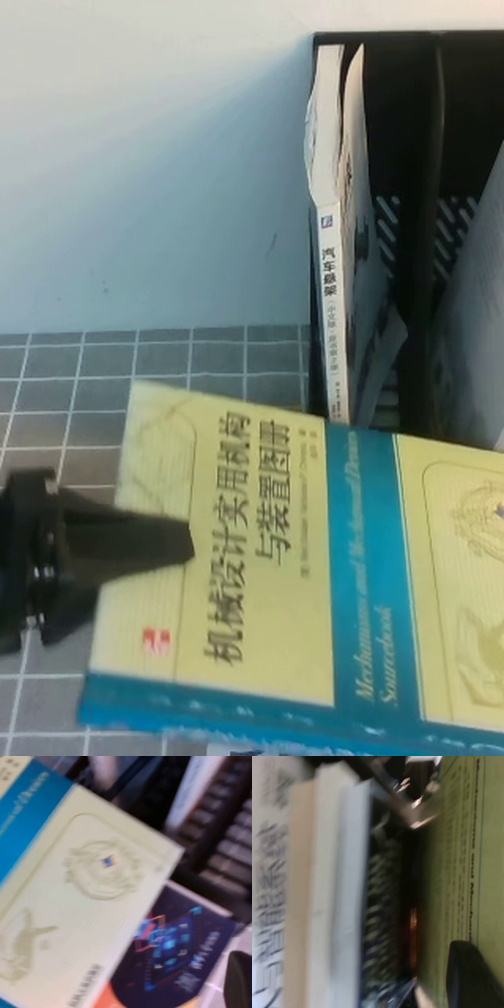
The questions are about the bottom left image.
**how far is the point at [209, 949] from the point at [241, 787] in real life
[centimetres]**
Around 24.5 centimetres, point to point.

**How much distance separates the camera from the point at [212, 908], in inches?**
Roughly 11.3 inches.

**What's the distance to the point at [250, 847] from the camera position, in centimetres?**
41.5 centimetres or so.

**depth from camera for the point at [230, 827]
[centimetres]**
I'd say 42.7 centimetres.

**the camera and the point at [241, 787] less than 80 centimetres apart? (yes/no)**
yes

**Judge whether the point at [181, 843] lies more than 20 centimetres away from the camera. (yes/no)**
yes

